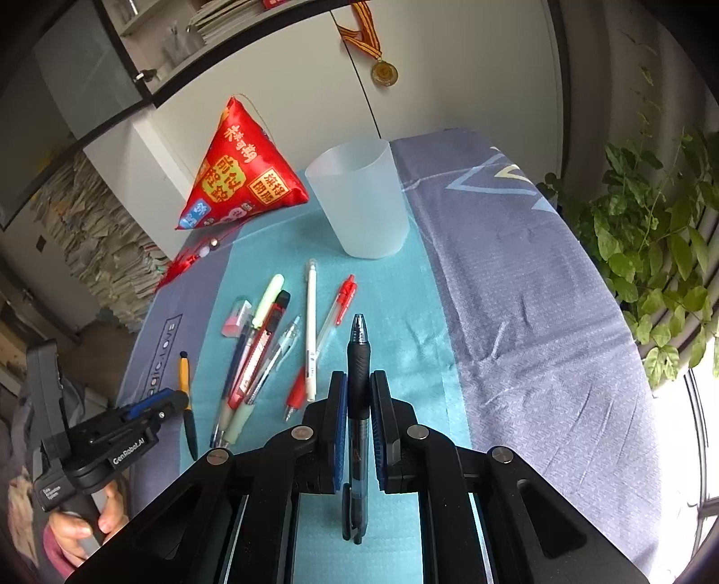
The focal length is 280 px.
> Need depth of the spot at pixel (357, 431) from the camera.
4.3 inches
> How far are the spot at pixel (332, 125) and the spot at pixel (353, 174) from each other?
20.1 inches
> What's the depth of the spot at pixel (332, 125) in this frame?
22.2 inches
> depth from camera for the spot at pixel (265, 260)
12.7 inches
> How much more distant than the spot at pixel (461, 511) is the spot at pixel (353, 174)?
5.6 inches
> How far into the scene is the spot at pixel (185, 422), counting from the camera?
8.5 inches
